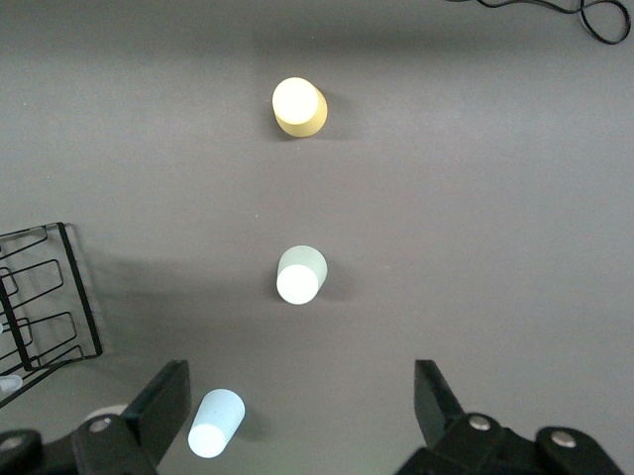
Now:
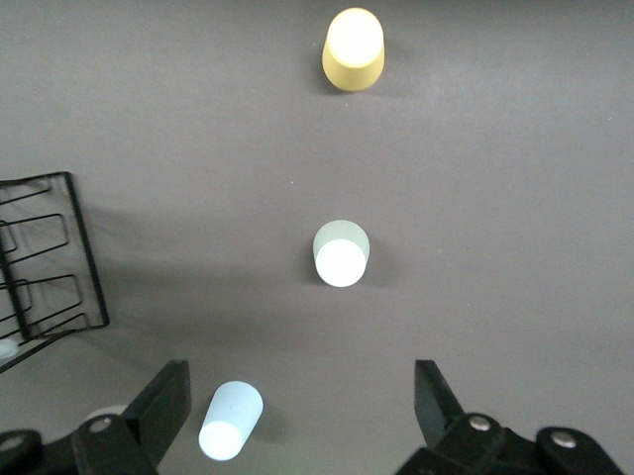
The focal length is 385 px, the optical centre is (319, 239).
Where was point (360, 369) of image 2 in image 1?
[326, 373]
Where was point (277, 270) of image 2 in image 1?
[249, 291]
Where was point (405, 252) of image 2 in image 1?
[357, 270]
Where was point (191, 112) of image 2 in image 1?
[167, 161]
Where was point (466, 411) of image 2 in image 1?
on the gripper
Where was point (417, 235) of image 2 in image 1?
[366, 254]
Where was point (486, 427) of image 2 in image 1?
on the gripper
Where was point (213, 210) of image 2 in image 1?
[191, 243]
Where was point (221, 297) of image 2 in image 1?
[202, 317]
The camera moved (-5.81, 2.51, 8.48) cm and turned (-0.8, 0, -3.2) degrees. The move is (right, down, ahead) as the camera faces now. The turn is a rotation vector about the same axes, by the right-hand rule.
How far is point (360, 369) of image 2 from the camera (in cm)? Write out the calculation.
Match in image 1: (326, 373)
Lens distortion: small
Without the rotation = (326, 373) rotated by (0.8, 0, 3.2) degrees = (319, 367)
Shift in x = 319 - 360 = -41 px
Pixels from centre = 319 - 319 = 0 px
Depth = (focal length * move right - pixels from centre * move ahead) / shift = (385 * (-5.81) - 0 * 8.48) / (-41) = (-2236.85 - 0) / (-41) = -2236.85 / (-41) = 54.6 cm
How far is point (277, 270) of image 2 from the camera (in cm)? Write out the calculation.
Match in image 1: (249, 291)
Lens distortion: small
Without the rotation = (249, 291) rotated by (0.8, 0, 3.2) degrees = (246, 282)
Shift in x = 246 - 277 = -31 px
Pixels from centre = 246 - 319 = -73 px
Depth = (focal length * move right - pixels from centre * move ahead) / shift = (385 * (-5.81) - (-73) * 8.48) / (-31) = (-2236.85 - (-619.04)) / (-31) = -1617.81 / (-31) = 52.2 cm
